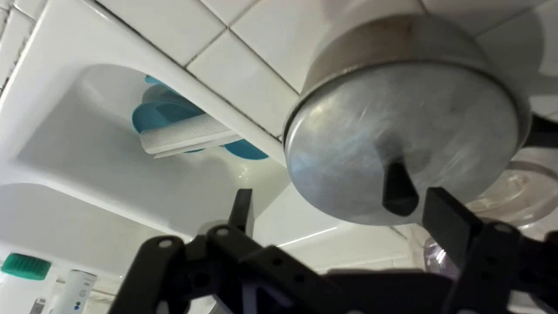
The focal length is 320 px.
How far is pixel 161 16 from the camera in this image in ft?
0.76

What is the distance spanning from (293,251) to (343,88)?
1.494ft

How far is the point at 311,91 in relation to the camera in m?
0.21

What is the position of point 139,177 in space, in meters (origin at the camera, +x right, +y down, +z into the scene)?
(-0.282, 0.037, 0.637)

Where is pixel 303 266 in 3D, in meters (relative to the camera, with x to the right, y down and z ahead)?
(0.006, 0.030, 0.090)

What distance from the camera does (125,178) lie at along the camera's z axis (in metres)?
0.62

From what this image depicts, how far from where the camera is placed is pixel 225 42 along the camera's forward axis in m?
0.24

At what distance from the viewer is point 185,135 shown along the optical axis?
54.1 centimetres

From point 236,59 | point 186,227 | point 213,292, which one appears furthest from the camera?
point 186,227

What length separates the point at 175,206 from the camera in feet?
2.22

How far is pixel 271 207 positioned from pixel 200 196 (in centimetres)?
17.9

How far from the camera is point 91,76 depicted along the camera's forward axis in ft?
1.79

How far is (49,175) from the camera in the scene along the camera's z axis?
0.53 meters

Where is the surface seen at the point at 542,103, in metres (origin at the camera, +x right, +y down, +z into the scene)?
(0.214, -0.045, 0.262)

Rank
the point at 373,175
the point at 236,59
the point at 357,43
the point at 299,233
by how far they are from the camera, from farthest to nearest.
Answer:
the point at 299,233, the point at 236,59, the point at 373,175, the point at 357,43

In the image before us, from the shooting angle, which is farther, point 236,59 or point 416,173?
point 236,59

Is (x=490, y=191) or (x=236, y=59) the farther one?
(x=490, y=191)

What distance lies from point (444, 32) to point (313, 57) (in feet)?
0.30

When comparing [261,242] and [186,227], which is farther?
[186,227]

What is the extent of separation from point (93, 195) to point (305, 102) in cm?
51.2

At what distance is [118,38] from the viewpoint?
249 mm

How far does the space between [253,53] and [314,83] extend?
6.5 centimetres

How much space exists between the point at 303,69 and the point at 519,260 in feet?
0.65
